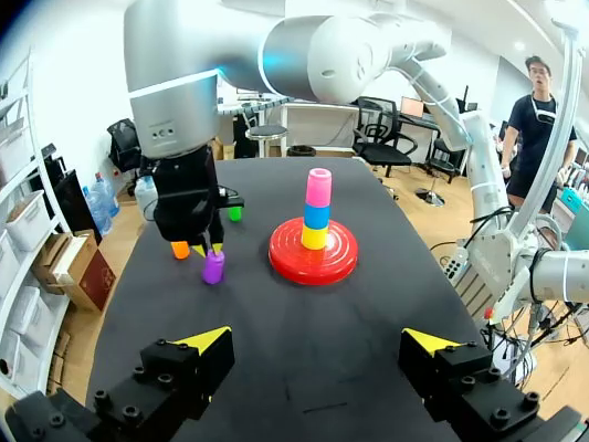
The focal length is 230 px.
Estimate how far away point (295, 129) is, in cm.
272.3
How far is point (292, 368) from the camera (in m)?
0.285
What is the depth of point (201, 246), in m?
0.352
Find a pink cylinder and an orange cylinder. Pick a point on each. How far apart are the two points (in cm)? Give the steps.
Pink cylinder: pixel (318, 187), depth ≈ 35.8 cm
Orange cylinder: pixel (181, 251), depth ≈ 40.8 cm
Difference in the image plane ≈ 30.4 cm
Depth difference = 40.8 − 35.8 = 5.0 cm
Total distance = √(difference in the image plane² + depth difference²) = √(30.4² + 5.0²) = 30.8 cm
